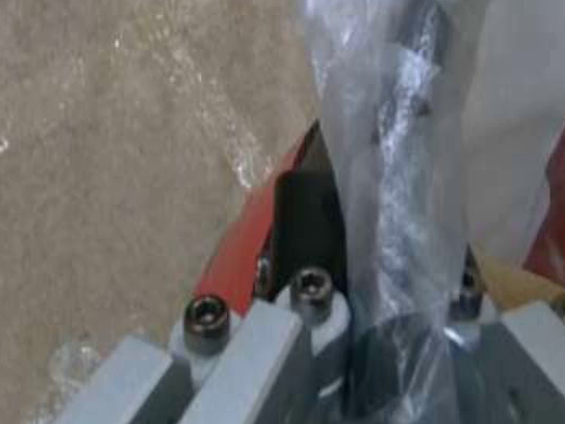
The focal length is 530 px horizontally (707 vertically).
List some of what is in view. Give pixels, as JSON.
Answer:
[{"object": "crinkled clear plastic bag", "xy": [391, 44]}]

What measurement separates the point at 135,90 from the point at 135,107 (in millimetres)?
14

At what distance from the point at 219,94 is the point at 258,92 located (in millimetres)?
44

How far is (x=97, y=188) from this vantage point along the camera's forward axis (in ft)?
1.59

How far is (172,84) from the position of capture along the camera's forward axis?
1.771 ft

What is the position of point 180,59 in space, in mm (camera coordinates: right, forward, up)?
(-106, 552, 121)

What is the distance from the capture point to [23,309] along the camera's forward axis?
440mm

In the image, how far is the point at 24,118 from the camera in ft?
1.60

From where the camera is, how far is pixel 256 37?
591mm

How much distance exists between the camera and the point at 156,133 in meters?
0.52

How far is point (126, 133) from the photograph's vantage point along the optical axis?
20.04 inches

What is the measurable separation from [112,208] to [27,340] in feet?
0.35

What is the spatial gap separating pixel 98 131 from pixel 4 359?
169 millimetres

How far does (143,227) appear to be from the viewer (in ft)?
1.59

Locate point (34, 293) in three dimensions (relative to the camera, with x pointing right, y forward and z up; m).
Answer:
(-0.203, 0.445, -0.049)
